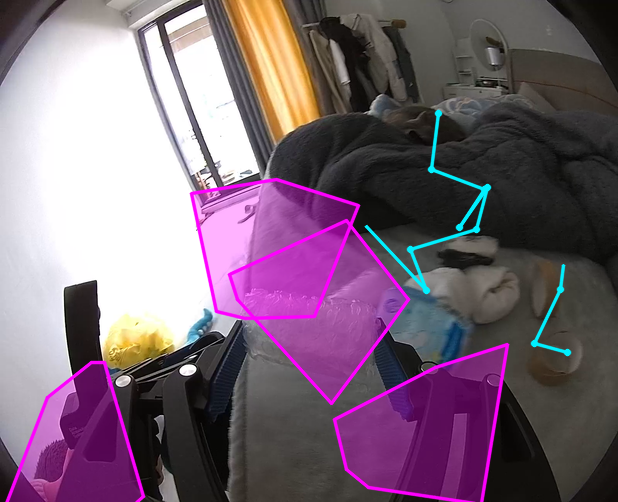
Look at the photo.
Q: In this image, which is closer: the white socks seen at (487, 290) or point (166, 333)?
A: the white socks seen at (487, 290)
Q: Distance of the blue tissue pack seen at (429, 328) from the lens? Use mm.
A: 147 millimeters
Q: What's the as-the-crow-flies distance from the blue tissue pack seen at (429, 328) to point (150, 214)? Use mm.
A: 1747 millimeters
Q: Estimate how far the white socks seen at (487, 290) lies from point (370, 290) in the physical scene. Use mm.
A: 107 millimeters
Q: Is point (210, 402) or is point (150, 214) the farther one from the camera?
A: point (150, 214)
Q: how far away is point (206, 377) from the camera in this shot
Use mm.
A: 70 millimeters
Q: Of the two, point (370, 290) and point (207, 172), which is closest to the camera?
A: point (370, 290)
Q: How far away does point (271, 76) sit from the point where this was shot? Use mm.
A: 1396 millimeters
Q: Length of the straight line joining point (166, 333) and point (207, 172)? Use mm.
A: 1819 millimeters
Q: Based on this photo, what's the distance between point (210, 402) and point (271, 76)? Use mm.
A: 1987 millimeters
